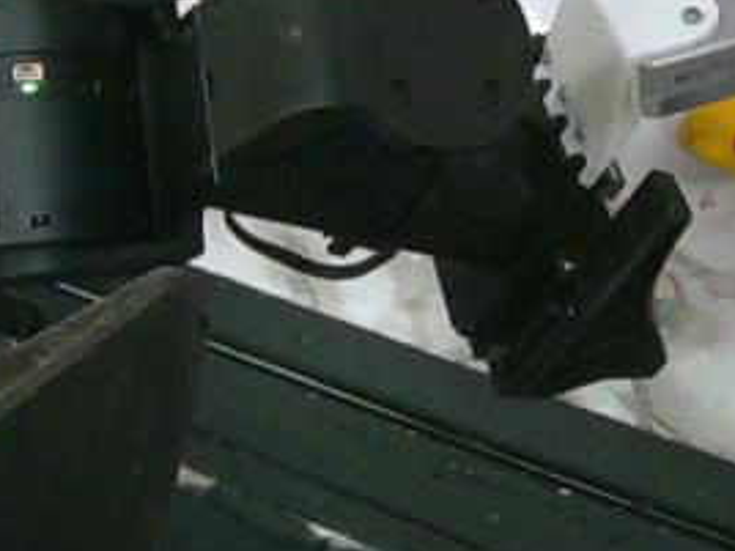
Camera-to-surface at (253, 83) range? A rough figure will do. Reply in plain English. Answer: The distance from the camera to the surface at (253, 83) comes out to 261 mm.
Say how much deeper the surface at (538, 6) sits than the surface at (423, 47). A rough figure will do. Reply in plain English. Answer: From the viewpoint, the surface at (538, 6) is farther than the surface at (423, 47) by approximately 249 mm.
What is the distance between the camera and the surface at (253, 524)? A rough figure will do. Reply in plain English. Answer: From the lens, the surface at (253, 524) is about 576 mm away.
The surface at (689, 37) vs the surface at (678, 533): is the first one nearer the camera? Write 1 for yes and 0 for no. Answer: 1
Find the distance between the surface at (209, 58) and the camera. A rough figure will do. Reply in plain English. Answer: The surface at (209, 58) is at a depth of 273 mm.
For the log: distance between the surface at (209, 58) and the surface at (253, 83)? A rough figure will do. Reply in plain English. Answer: From the surface at (209, 58) to the surface at (253, 83) it is 19 mm.
